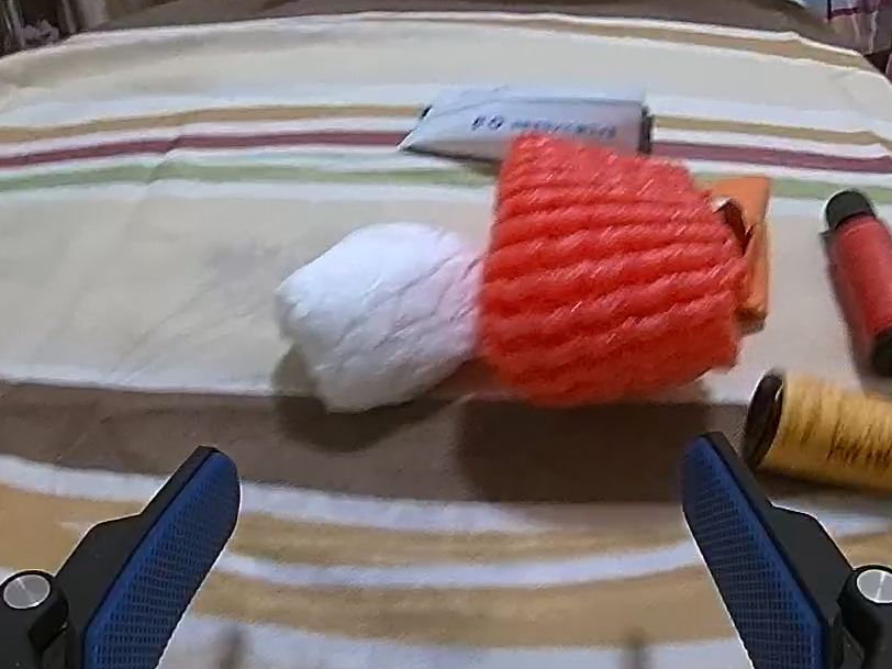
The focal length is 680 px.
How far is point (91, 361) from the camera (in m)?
0.178
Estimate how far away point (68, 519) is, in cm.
14.2
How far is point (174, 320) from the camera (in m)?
0.190
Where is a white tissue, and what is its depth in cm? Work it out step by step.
Pixel: (378, 316)
Endpoints: (348, 235), (433, 385)
Apparent size = √((433 − 348)² + (385 − 235)²) = 172 px
Real size ≈ 4.3 cm
Distance from the camera = focal length × real size ÷ apparent size = 680 × 4.3 ÷ 172 = 17.0 cm
